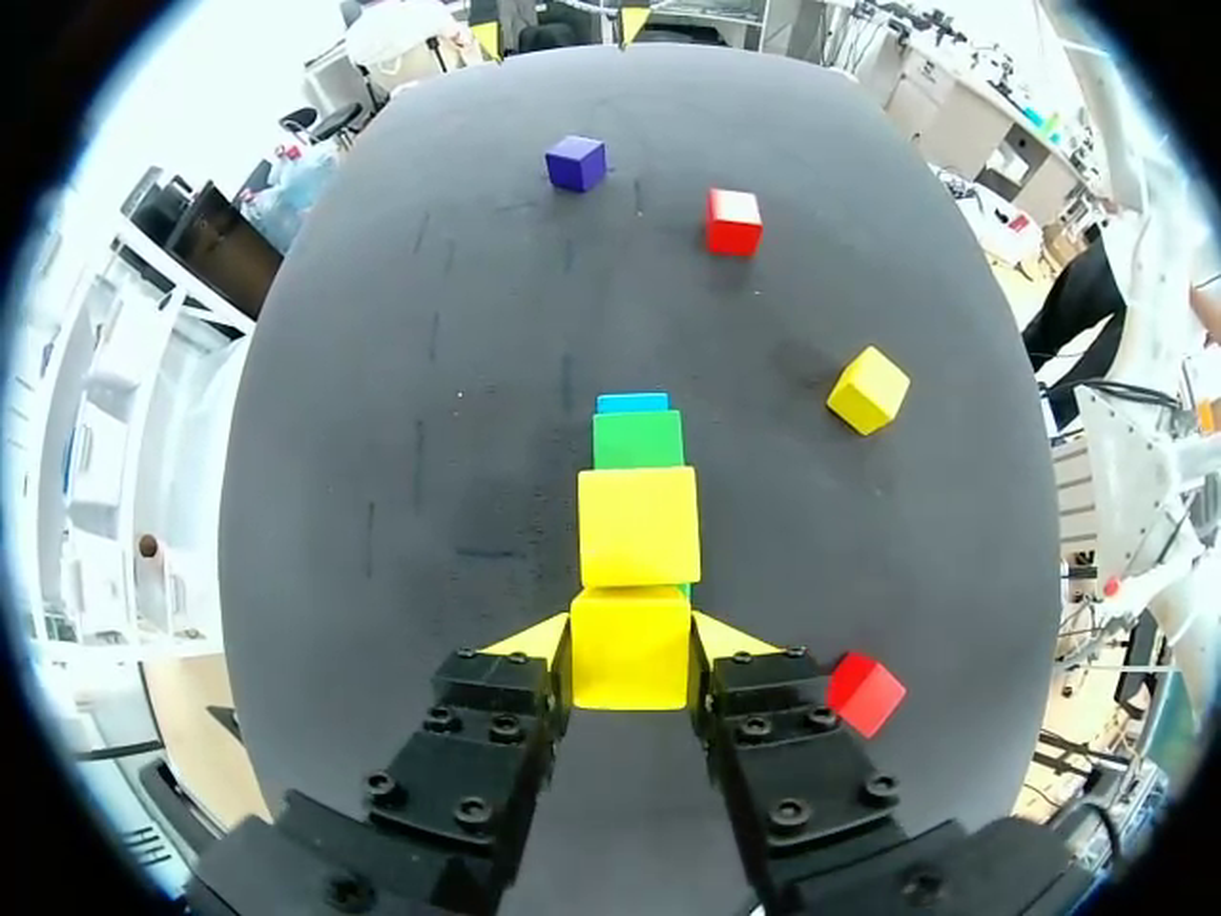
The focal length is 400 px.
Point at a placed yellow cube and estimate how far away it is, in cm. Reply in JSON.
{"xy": [638, 516], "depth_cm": 10.4}
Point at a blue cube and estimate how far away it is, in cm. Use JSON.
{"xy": [579, 157], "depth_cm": 20.8}
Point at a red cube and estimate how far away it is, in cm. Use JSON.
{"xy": [735, 224], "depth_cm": 19.7}
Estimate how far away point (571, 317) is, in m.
0.215
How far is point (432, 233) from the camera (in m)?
0.236
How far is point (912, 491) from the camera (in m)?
0.190
